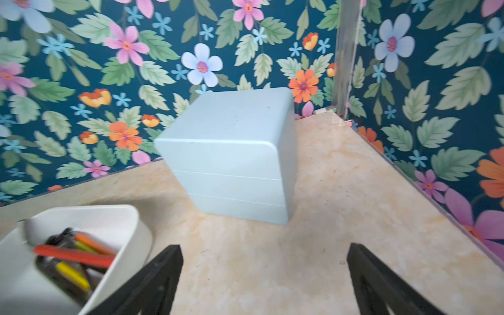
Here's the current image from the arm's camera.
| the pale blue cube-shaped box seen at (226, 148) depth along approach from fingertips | 12.6 cm. |
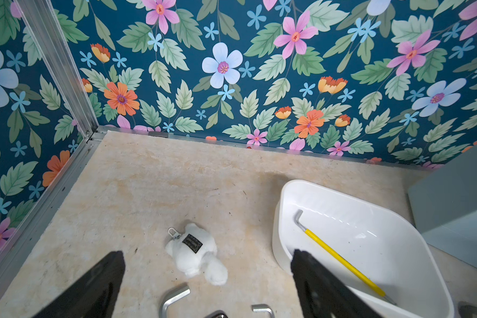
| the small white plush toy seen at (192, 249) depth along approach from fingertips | 12.7 cm. |
